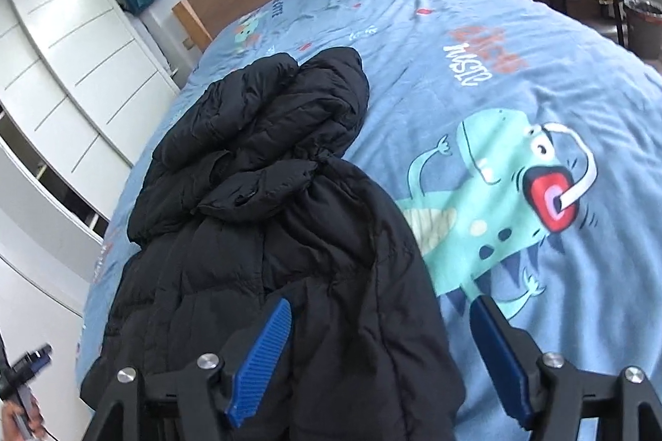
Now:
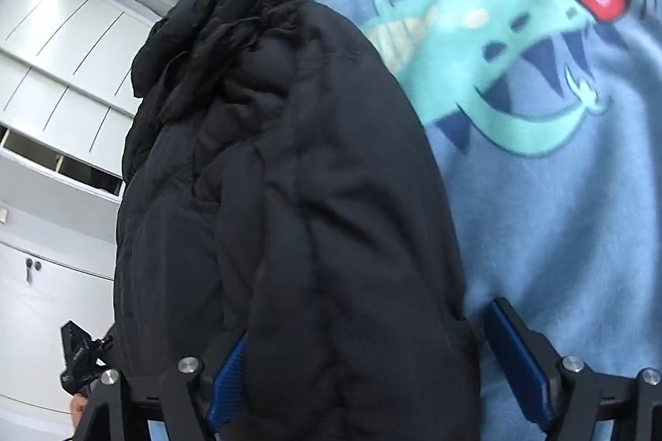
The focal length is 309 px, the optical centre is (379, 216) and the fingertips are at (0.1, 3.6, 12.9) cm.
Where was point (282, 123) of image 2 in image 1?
[369, 290]
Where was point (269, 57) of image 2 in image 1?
[335, 216]
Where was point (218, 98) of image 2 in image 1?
[280, 226]
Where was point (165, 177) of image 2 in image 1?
[228, 279]
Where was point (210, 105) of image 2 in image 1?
[268, 226]
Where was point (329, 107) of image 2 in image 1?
[399, 289]
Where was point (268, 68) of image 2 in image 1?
[336, 228]
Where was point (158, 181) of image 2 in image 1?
[217, 278]
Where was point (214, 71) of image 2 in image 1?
[281, 205]
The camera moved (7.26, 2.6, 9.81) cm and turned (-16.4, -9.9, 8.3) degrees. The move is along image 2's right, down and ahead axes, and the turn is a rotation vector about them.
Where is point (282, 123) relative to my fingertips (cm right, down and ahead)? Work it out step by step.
In image 1: (369, 290)
Lens distortion: small
Corrected for the turn = (369, 290) rotated by (16.4, 9.9, -8.3) degrees = (427, 197)
Parallax in x = 427 - 282 = 145 px
Pixels from centre = 427 - 379 = 48 px
Depth = (focal length * move right - pixels from centre * move ahead) / parallax = (309 * 7.26 - 48 * 9.81) / 145 = (2243.34 - 470.88) / 145 = 1772.46 / 145 = 12.2 cm
Right of the camera ~ -4.1 cm
Down from the camera ~ -4.0 cm
Offset = (right, down, depth) - fingertips = (-4.1, -4.0, 12.2) - (0.1, 3.6, 12.9) = (-4.2, -7.6, -0.7) cm
Would the fingertips close on that exact spot? no
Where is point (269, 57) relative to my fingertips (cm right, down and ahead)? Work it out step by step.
In image 1: (335, 216)
Lens distortion: too large to triangulate
Depth ~ 16.9 cm
Right of the camera ~ -7.1 cm
Down from the camera ~ -10.2 cm
Offset = (right, down, depth) - fingertips = (-7.1, -10.2, 16.9) - (0.1, 3.6, 12.9) = (-7.2, -13.8, 4.0) cm
Would the fingertips close on that exact spot? no
